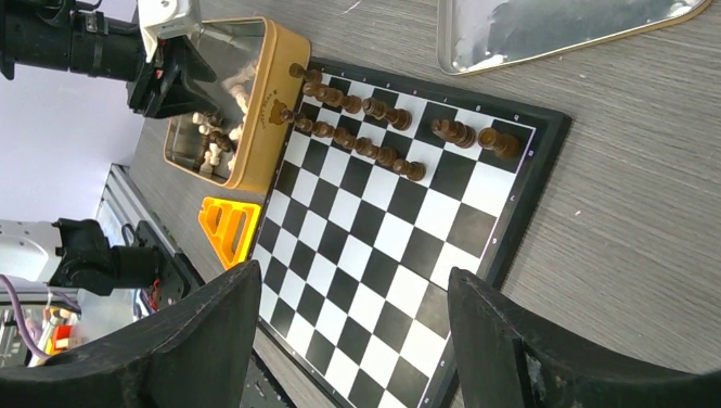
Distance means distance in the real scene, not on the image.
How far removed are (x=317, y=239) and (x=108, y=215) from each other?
1.988 ft

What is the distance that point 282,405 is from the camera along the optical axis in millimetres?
474

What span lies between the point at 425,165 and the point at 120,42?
12.24 inches

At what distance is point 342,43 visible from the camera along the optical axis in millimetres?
485

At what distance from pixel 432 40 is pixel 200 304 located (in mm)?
353

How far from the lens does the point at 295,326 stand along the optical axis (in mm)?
451

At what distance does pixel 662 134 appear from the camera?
0.905 ft

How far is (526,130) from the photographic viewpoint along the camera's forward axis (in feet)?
1.044

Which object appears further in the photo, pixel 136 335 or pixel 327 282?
pixel 327 282

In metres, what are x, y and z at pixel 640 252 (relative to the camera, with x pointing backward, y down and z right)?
(-0.275, 0.029, 0.165)

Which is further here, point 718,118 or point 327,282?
point 327,282

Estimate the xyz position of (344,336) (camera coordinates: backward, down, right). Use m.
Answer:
(-0.404, 0.116, -0.014)

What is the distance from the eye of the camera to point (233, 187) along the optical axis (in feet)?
1.630

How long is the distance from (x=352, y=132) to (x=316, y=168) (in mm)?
56

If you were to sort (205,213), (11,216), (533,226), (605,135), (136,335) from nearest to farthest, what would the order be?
1. (136,335)
2. (605,135)
3. (533,226)
4. (205,213)
5. (11,216)

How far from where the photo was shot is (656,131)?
278 millimetres

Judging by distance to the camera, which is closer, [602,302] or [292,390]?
[602,302]

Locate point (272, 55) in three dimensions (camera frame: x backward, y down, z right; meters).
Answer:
(-0.478, -0.149, -0.089)

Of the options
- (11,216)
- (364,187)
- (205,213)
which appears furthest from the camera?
(11,216)

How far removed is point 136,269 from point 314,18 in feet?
1.373

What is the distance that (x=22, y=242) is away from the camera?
21.35 inches

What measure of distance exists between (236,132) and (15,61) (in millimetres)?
214

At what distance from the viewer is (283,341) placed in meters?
0.460
